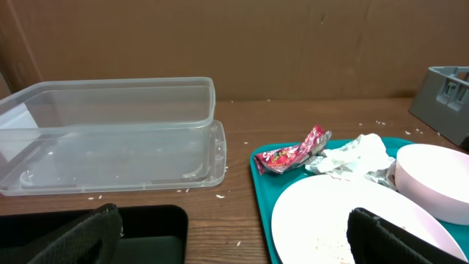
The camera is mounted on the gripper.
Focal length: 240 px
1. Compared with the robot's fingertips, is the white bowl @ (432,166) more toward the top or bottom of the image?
Top
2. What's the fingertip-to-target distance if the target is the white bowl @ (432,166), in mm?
Approx. 385 mm
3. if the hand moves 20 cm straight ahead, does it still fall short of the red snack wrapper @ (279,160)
Yep
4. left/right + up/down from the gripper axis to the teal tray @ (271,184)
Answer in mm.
Right 53 mm; down 147 mm
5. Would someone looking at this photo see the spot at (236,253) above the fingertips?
Nope
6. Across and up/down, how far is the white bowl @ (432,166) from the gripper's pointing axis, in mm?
Right 291 mm; down 124 mm
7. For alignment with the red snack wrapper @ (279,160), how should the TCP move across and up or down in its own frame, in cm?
Right 6.8 cm; down 12.7 cm
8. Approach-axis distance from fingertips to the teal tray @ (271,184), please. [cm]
Approx. 20.7 cm
